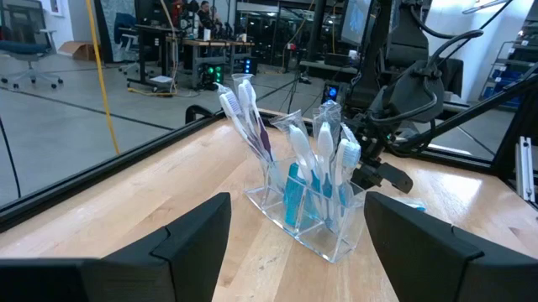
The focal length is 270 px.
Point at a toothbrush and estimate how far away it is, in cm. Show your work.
Pixel: (325, 147)
Endpoints: (324, 122), (329, 227)
Apparent size = √((329 − 324)² + (227 − 122)²) = 105 px
Real size ≈ 13.2 cm
Depth = focal length × real size / apparent size = 270 × 13.2 / 105 = 33.9 cm
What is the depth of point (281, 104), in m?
2.933
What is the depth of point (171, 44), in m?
3.434
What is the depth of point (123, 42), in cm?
414.2
